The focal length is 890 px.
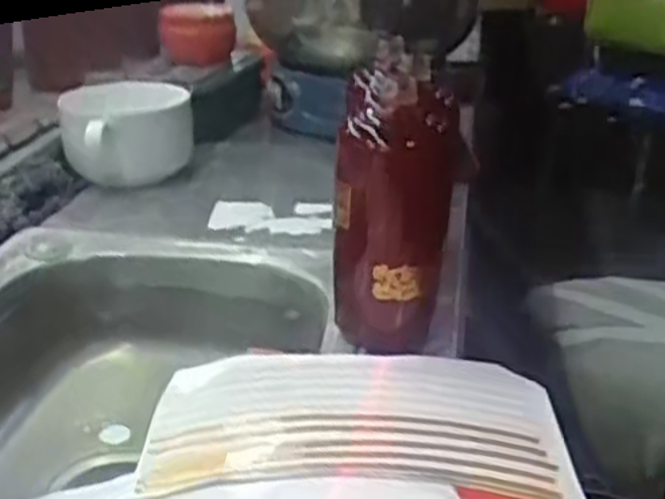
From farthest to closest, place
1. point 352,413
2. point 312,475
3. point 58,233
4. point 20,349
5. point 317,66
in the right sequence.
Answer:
point 317,66 → point 58,233 → point 20,349 → point 352,413 → point 312,475

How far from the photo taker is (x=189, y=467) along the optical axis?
0.51 meters

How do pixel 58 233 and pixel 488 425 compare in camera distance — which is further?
pixel 58 233

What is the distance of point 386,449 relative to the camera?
1.735ft

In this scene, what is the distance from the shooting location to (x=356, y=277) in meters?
0.63

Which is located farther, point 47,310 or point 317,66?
point 317,66

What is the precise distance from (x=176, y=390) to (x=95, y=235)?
0.32 metres

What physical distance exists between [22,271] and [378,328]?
1.098 feet

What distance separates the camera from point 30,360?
769mm

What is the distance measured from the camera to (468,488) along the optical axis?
0.49 m

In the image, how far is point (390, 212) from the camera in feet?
2.14

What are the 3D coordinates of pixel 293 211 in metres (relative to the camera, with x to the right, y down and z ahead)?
(-0.041, -0.040, 0.938)

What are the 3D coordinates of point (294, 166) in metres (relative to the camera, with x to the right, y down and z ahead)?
(-0.042, -0.092, 0.990)

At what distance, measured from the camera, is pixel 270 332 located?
81.6 centimetres

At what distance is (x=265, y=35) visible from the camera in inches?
46.76

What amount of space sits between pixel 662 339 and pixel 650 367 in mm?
46

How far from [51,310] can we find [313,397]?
31.4 cm

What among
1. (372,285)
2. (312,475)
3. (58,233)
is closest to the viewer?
(312,475)

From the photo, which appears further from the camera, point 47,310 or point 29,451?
point 47,310

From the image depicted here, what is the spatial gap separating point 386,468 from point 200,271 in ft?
1.14

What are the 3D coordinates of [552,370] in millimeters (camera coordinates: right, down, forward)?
(305, 168, 1229)

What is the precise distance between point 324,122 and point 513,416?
25.64 inches

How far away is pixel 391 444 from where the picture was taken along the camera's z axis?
20.97 inches
